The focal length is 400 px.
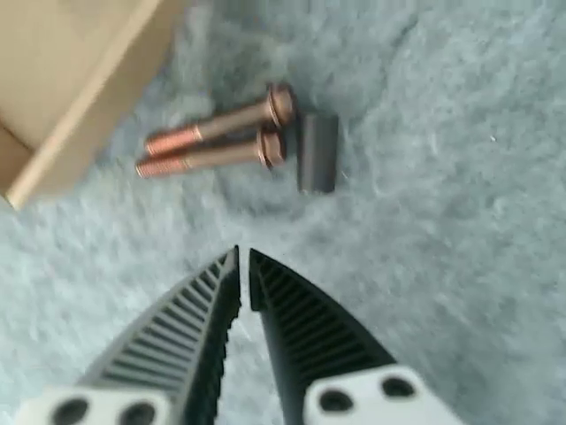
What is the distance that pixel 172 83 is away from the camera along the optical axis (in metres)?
0.191

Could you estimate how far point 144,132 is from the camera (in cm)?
19.9

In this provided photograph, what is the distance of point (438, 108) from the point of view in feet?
0.563

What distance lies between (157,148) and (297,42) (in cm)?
8.3

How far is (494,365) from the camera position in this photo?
7.53 inches

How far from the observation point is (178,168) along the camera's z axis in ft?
0.642

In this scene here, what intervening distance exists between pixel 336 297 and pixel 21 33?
206 millimetres

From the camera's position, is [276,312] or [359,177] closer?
[276,312]

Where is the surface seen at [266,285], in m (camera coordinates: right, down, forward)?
(-0.005, 0.021, 0.118)

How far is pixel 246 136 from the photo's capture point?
0.187 m

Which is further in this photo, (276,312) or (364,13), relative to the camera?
(364,13)

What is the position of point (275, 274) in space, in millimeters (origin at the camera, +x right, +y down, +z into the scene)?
(-3, 18, 122)

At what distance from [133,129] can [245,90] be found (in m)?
0.061

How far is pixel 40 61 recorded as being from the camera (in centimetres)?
20.2

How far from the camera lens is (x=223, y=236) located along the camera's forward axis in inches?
8.05

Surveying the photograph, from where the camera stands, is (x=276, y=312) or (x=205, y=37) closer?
(x=276, y=312)

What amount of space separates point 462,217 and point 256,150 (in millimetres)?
97

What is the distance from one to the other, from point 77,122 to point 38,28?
76mm

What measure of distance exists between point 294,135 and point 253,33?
48 millimetres

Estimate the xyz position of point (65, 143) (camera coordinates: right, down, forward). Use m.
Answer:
(-0.092, -0.030, 0.168)

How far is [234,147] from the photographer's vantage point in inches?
7.24
